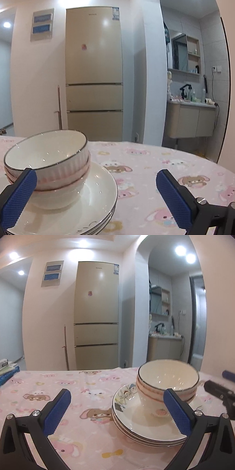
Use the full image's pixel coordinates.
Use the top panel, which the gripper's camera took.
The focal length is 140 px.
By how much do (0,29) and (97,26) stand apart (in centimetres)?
254.8

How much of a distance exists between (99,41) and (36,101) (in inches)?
43.19

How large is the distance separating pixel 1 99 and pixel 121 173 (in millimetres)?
3578

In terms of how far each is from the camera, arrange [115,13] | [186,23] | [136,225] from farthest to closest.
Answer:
1. [186,23]
2. [115,13]
3. [136,225]

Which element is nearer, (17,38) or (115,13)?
(115,13)

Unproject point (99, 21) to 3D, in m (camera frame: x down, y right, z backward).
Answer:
(-0.905, -0.129, -1.118)

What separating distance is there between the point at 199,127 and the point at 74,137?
1.77 m

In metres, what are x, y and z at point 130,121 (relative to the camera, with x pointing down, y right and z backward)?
(0.059, 0.182, -1.904)

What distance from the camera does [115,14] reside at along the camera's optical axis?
1.12m

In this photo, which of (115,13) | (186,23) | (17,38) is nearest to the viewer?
(115,13)

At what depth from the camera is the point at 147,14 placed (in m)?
1.22

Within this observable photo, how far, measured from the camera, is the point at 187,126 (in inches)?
60.85

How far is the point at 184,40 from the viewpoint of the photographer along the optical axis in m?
1.73

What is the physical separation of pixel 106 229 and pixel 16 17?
8.012 feet

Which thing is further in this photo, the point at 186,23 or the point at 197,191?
the point at 186,23

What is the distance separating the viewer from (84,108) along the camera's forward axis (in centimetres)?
126.0

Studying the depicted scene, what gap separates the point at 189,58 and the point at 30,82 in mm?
2243

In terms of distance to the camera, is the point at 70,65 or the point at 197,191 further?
the point at 70,65

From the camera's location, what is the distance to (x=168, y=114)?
5.170 ft

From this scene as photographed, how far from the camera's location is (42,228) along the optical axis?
0.12 metres

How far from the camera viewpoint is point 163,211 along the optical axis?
19.3 centimetres

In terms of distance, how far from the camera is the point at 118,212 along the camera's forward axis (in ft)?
0.64

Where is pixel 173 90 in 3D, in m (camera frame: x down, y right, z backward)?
(-0.387, 0.782, -1.864)
